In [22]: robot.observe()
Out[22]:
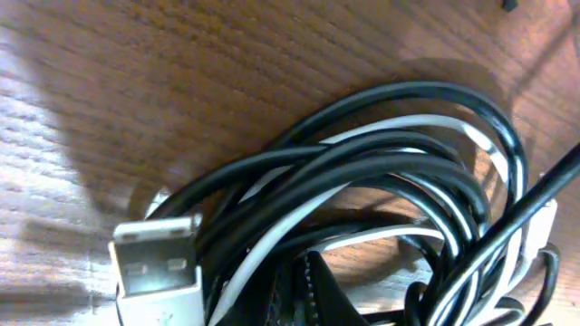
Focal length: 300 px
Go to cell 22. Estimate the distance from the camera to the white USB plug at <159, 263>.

2.0 in

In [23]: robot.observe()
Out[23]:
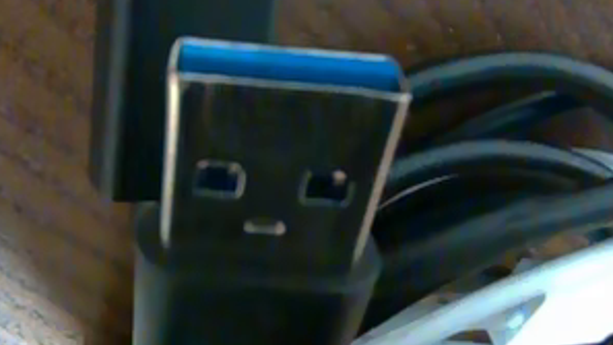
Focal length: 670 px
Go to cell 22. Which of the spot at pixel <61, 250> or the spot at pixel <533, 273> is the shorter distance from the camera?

the spot at pixel <61, 250>

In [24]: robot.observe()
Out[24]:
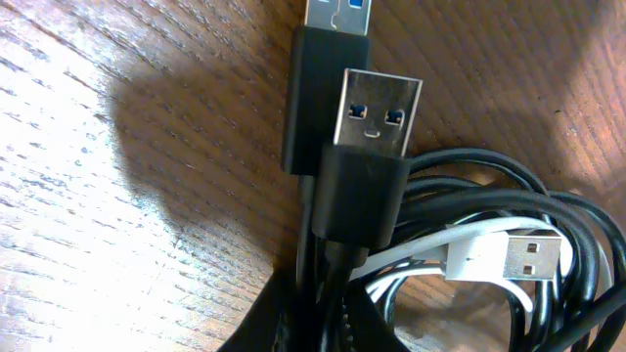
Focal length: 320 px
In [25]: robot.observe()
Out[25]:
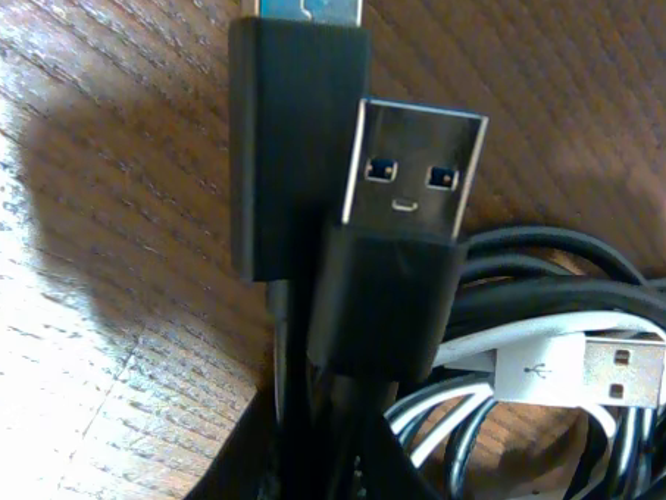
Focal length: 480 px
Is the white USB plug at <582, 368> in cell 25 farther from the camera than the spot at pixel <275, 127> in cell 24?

yes

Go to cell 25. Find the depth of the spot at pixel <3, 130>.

2.3 in

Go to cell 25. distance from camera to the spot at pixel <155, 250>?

2.9 in

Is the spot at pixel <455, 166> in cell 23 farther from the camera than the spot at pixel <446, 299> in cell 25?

yes

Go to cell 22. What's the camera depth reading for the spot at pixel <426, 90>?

2.8 in

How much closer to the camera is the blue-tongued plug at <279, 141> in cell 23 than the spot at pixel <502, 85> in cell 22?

1.0 in

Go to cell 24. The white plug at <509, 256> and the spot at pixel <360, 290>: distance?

1.3 in

